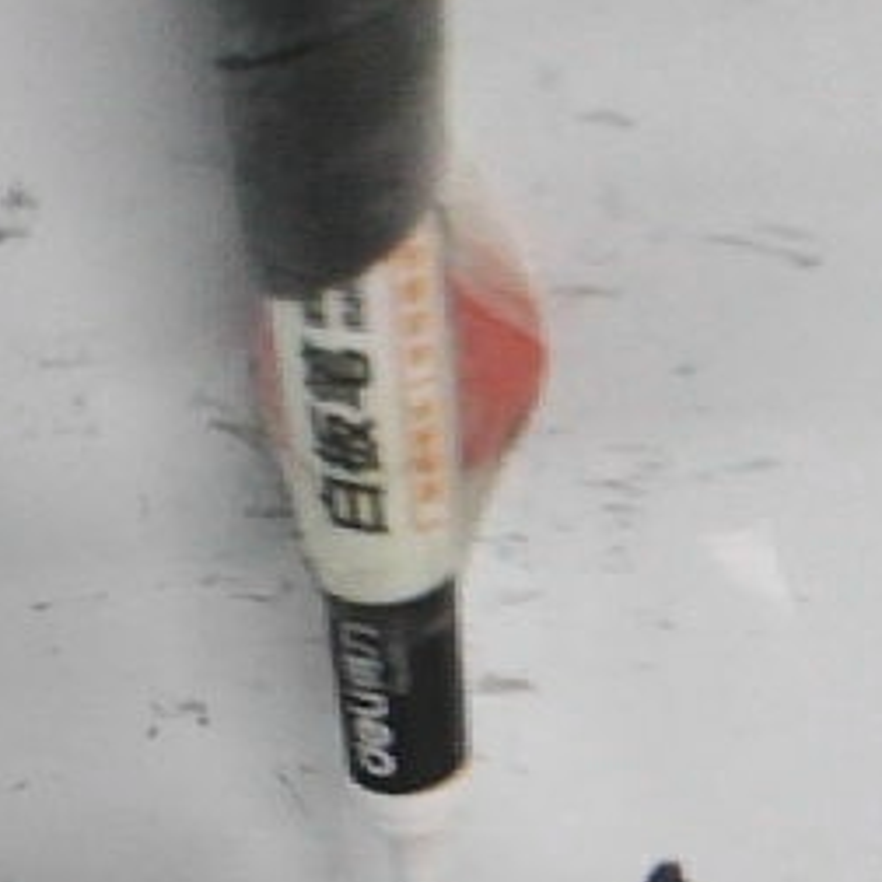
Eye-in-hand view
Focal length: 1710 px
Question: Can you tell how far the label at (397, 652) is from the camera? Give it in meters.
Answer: 0.175 m

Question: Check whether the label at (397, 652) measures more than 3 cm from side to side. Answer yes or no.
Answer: no

